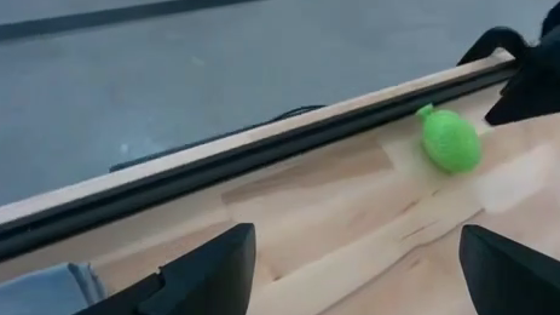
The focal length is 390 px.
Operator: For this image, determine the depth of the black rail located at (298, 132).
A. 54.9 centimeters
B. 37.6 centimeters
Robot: B.
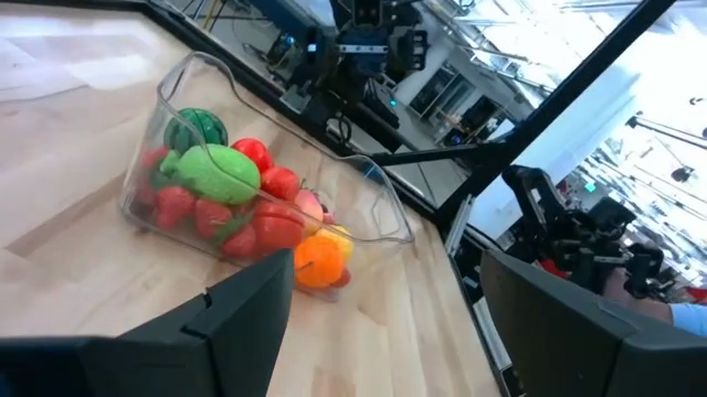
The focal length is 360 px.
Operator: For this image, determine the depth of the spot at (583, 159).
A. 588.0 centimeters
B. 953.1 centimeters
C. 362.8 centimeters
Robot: C.
